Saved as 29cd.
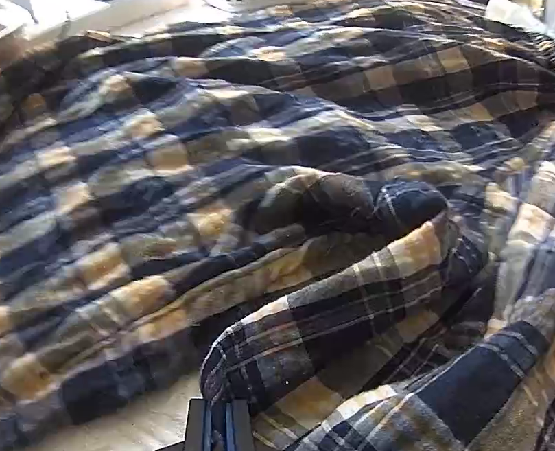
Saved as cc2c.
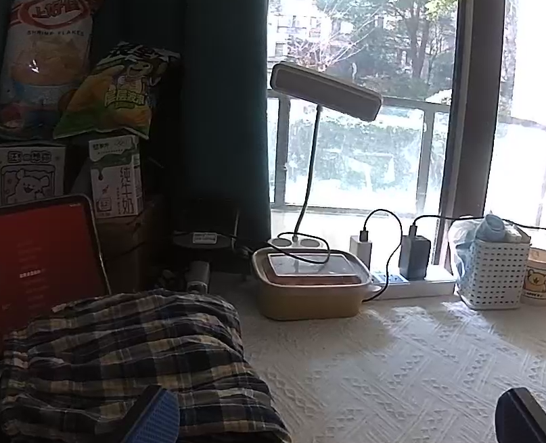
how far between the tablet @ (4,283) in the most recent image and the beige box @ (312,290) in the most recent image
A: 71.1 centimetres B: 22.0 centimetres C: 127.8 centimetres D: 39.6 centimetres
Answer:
D: 39.6 centimetres
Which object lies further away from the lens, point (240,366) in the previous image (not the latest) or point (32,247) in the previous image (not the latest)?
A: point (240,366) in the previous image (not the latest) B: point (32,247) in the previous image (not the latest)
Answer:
B: point (32,247) in the previous image (not the latest)
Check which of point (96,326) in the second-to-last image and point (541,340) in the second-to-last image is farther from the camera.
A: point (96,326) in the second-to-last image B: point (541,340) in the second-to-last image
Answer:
A: point (96,326) in the second-to-last image
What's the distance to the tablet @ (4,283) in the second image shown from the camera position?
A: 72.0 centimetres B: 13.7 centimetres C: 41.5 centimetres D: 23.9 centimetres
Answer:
C: 41.5 centimetres
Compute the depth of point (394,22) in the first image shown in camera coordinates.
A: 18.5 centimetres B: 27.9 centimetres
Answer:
B: 27.9 centimetres
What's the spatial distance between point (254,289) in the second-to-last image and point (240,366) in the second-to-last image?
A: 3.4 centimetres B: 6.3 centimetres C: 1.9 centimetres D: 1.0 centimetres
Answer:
A: 3.4 centimetres
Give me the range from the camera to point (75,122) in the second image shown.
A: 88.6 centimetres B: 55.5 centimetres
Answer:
B: 55.5 centimetres
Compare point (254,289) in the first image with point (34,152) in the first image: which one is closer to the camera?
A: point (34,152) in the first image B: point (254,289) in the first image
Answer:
B: point (254,289) in the first image
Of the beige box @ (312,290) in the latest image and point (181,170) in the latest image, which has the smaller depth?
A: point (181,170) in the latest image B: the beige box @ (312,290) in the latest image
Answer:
B: the beige box @ (312,290) in the latest image
